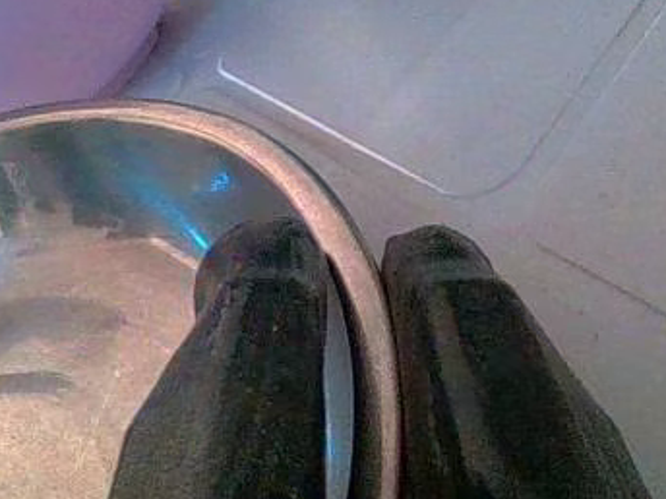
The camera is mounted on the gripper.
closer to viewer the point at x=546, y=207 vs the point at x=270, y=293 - the point at x=270, y=293
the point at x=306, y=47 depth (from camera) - 18 cm
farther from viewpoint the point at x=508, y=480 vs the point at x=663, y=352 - the point at x=663, y=352
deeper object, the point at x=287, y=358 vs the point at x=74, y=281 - the point at x=74, y=281
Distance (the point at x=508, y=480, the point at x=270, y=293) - 3 cm
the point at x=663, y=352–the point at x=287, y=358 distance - 5 cm
